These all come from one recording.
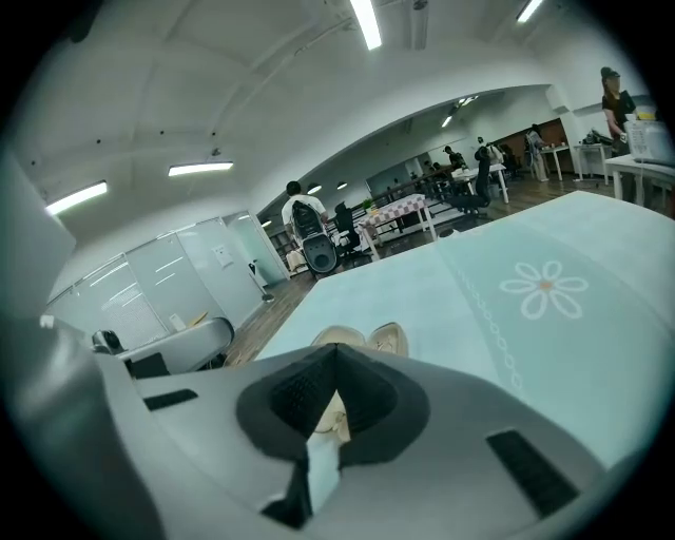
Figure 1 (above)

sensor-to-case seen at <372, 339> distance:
0.23 metres
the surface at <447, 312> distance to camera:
0.23 metres
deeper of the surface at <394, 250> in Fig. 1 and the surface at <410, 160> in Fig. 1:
The surface at <410, 160> in Fig. 1
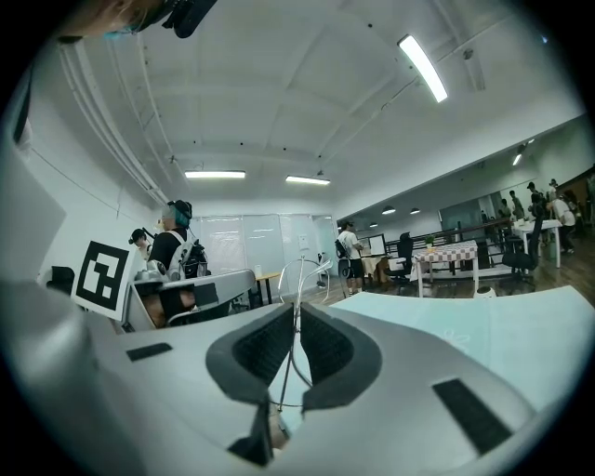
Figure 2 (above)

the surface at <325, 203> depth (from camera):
4.89 metres
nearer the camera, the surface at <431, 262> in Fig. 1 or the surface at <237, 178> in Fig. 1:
The surface at <431, 262> in Fig. 1
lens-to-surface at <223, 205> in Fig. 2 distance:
3.46 metres
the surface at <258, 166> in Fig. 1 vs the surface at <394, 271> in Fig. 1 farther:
The surface at <258, 166> in Fig. 1
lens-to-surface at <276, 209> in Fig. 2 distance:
4.08 metres
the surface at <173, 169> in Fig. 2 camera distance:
2.61 metres
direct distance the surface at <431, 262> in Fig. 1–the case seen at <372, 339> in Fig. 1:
0.29 metres
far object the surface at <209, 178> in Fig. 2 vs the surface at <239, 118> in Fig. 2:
The surface at <209, 178> in Fig. 2
